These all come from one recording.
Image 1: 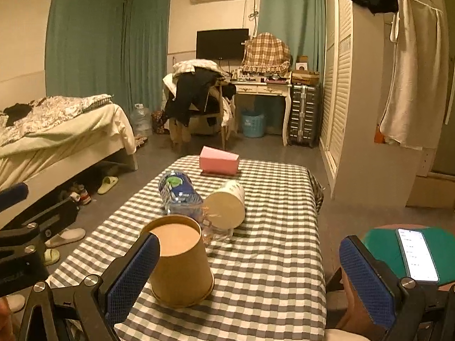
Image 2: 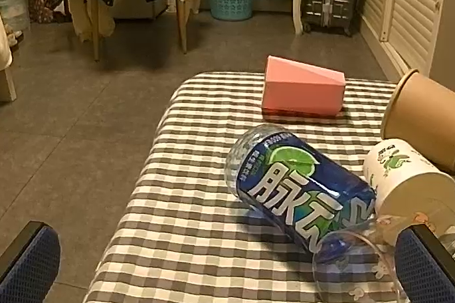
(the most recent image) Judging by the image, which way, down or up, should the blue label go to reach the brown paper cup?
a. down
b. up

b

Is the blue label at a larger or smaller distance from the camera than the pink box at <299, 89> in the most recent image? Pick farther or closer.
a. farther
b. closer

b

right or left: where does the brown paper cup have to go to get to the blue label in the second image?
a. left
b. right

a

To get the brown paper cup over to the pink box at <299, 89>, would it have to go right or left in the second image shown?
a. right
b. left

b

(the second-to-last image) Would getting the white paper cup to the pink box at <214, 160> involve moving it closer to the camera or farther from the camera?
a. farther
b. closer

a

